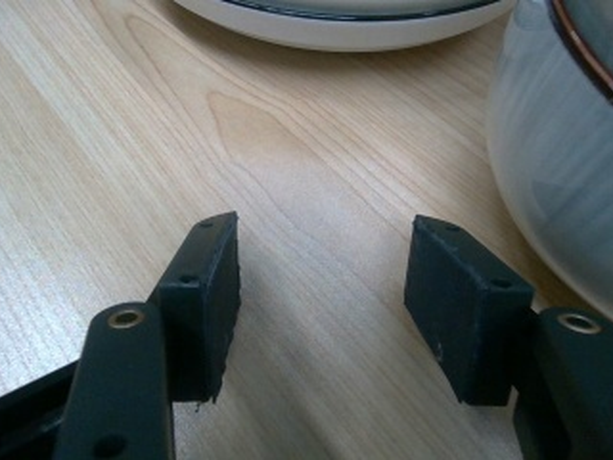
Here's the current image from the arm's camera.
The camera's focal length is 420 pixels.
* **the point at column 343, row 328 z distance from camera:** 10.6 cm
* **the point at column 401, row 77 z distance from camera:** 15.6 cm
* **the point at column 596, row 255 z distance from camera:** 7.2 cm
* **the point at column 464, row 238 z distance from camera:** 8.3 cm
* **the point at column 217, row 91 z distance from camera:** 14.7 cm
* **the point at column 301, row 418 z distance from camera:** 9.5 cm
